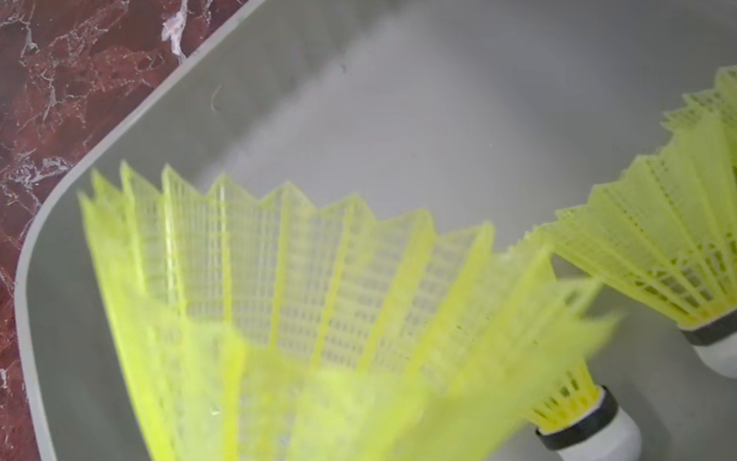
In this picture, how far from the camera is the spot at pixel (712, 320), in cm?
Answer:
About 19 centimetres.
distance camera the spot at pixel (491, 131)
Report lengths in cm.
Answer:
About 27 centimetres.
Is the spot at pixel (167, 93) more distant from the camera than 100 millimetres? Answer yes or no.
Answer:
Yes.
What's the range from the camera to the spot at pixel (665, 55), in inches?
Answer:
About 10 inches.
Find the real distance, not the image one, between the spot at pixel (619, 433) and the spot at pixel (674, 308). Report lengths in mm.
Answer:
About 44 millimetres.
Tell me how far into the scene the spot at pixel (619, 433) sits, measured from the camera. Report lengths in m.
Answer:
About 0.18 metres.
